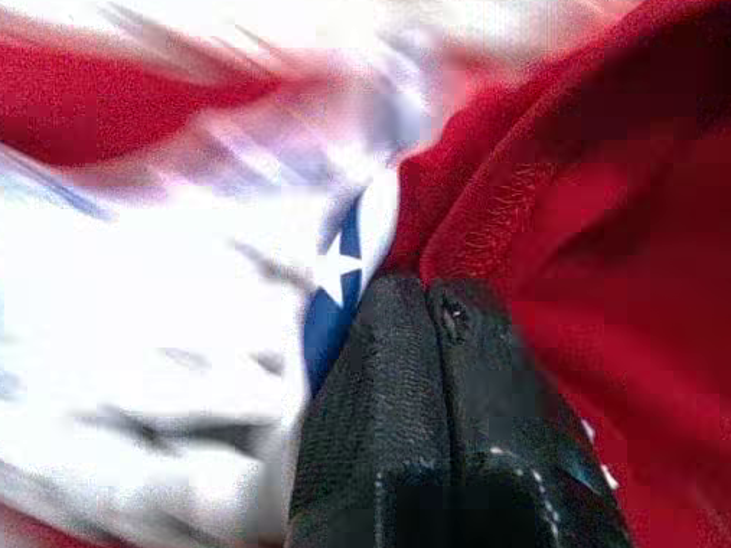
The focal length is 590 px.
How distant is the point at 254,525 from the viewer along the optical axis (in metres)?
0.083

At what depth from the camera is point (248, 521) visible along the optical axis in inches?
3.27

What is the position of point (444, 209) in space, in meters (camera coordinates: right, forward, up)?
(0.014, 0.103, 0.011)

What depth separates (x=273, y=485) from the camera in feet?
0.275

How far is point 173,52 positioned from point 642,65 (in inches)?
7.85

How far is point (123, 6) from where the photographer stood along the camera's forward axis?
245 millimetres

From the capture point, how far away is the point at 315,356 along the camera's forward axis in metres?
0.085

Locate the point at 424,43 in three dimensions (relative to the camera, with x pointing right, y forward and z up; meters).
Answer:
(0.026, 0.255, 0.101)

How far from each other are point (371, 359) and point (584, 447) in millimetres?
25

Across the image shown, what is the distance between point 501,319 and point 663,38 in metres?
0.045

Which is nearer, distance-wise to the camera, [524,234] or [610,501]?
[610,501]

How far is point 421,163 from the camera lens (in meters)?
0.103

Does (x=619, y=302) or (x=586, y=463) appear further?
(x=619, y=302)

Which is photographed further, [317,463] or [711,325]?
[711,325]

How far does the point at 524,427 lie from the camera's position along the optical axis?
6.1cm

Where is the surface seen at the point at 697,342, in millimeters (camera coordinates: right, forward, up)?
(55, 97, -11)

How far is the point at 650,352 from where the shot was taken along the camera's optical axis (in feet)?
0.327

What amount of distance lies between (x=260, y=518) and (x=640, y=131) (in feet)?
0.270

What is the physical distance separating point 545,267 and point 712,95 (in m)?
0.040

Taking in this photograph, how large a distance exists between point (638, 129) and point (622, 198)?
0.040 feet

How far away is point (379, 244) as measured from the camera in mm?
97
